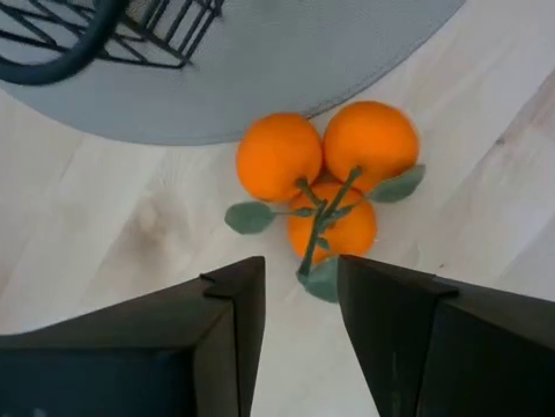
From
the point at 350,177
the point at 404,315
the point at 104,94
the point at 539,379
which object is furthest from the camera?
the point at 104,94

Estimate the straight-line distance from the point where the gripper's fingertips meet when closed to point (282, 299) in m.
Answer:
0.117

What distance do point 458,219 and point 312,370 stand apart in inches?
4.83

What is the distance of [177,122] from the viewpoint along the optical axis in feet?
0.685

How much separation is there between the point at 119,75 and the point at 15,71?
0.104 m

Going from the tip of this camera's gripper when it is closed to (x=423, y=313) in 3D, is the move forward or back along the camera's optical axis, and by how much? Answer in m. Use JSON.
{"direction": "back", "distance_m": 0.044}

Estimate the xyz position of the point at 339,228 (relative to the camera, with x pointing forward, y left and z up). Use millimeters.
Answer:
(172, -28, -9)

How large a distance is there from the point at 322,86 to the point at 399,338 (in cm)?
15.6

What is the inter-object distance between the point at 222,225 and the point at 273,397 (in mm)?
115

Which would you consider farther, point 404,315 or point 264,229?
point 264,229

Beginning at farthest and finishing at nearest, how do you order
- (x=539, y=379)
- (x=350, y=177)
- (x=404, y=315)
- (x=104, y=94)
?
(x=104, y=94)
(x=350, y=177)
(x=404, y=315)
(x=539, y=379)

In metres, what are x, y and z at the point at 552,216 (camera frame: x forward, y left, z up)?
(0.200, -0.145, -0.004)

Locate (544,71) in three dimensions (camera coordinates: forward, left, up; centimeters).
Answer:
(18.8, -13.2, 6.8)

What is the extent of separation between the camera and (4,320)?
0.784 ft

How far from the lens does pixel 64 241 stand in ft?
0.742

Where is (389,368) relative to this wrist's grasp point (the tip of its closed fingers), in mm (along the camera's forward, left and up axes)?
(-32, -17, -13)

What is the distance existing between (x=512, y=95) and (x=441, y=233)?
0.255ft

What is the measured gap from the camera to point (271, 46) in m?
0.198

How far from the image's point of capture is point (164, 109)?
0.208m

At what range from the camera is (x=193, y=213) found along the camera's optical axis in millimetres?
218

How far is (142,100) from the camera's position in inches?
8.18

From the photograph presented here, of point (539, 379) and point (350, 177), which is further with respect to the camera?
point (350, 177)

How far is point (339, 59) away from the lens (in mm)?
197

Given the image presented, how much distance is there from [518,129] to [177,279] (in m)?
0.205

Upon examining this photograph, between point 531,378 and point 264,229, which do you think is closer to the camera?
point 531,378

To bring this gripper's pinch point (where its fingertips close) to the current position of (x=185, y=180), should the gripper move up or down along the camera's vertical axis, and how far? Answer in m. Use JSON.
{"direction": "up", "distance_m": 0.036}

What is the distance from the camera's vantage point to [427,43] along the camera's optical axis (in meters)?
0.192
